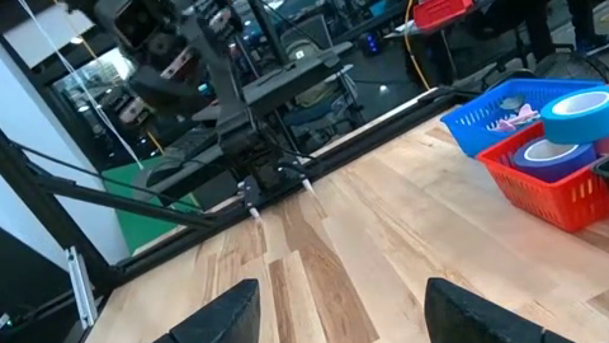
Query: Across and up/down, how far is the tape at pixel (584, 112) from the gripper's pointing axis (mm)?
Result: right by 212, up by 24
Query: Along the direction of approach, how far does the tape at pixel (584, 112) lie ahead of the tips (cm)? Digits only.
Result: 24.5
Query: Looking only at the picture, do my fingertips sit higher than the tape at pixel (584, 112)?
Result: no
